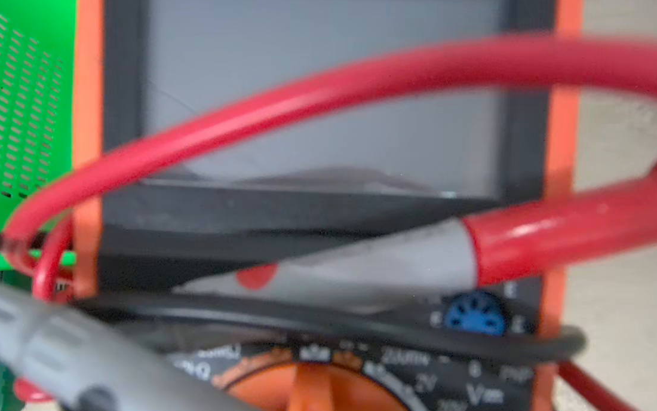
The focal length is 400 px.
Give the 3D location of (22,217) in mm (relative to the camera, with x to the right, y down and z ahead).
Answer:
(-50, 2, 62)

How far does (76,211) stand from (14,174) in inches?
11.94

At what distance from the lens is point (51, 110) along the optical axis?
32.8 centimetres

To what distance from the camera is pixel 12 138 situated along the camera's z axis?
11.61 inches

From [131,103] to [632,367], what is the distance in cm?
29.5

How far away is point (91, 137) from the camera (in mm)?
62

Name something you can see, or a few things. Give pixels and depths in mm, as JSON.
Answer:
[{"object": "orange multimeter", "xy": [322, 17], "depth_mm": 67}]

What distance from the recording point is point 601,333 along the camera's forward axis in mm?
251

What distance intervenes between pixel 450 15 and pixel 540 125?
0.021 meters

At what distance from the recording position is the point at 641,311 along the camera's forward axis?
252mm

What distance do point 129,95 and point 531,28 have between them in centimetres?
6.2

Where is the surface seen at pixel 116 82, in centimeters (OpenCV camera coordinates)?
(-3.3, -1.8, 6.3)

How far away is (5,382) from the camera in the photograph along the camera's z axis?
0.266 metres

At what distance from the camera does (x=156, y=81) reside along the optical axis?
0.064 m

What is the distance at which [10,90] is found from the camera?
299 millimetres
